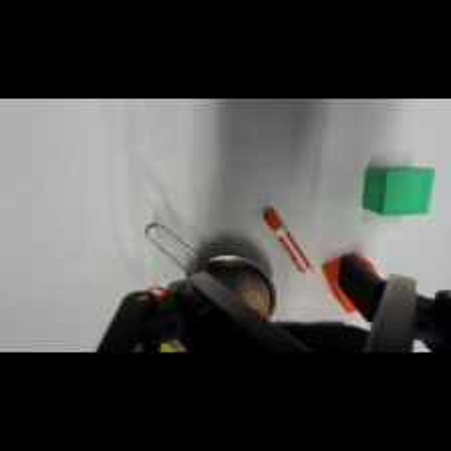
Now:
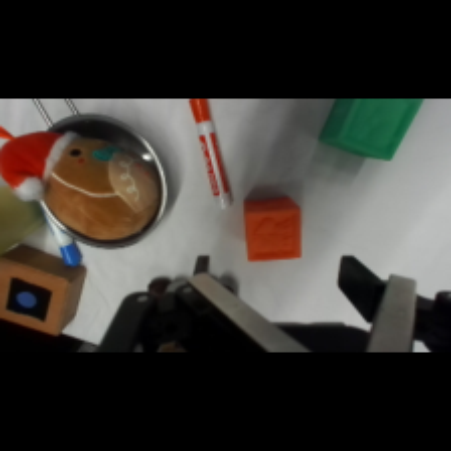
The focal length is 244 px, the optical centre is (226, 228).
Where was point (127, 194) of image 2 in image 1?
[257, 303]
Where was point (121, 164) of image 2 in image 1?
[245, 283]
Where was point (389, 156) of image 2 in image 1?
[426, 211]
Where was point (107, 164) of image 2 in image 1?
[238, 288]
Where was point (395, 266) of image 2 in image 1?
out of view
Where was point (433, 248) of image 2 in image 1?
out of view
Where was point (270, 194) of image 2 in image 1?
[340, 255]
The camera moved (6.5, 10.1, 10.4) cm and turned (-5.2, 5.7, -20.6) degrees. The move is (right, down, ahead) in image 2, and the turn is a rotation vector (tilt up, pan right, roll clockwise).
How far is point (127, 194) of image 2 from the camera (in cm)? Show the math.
In image 1: (257, 303)
Lens distortion: small
With the camera's turn undone = (257, 303) rotated by (5.2, -5.7, 20.6) degrees = (209, 281)
Parallax in y = 281 − 194 = 87 px
Pixels from centre = 281 − 228 = 53 px
Depth = (focal length × move down − pixels from centre × move ahead) ÷ parallax = (244 × 10.1 − 53 × 10.4) ÷ 87 = (2464.4 − 551.2) ÷ 87 = 1913.2 ÷ 87 = 22.0 cm
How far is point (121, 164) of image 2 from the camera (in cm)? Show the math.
In image 1: (245, 283)
Lens distortion: small
With the camera's turn undone = (245, 283) rotated by (5.2, -5.7, 20.6) degrees = (205, 259)
Parallax in y = 259 − 164 = 95 px
Pixels from centre = 259 − 228 = 31 px
Depth = (focal length × move down − pixels from centre × move ahead) ÷ parallax = (244 × 10.1 − 31 × 10.4) ÷ 95 = (2464.4 − 322.4) ÷ 95 = 2142 ÷ 95 = 22.5 cm
